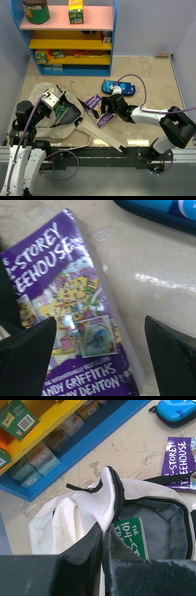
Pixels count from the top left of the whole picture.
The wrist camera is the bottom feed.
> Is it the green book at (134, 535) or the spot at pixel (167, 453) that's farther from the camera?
Probably the spot at pixel (167, 453).
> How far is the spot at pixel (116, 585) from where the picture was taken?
The camera is 3.0 cm from the spot at pixel (116, 585).
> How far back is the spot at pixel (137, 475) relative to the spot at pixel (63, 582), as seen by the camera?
The spot at pixel (137, 475) is farther by 36.4 cm.
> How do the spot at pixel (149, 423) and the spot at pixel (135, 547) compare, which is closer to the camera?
That would be the spot at pixel (135, 547).
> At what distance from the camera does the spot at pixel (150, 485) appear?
32.4 cm, roughly.
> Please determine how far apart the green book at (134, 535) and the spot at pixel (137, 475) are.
Just about 17.3 cm.
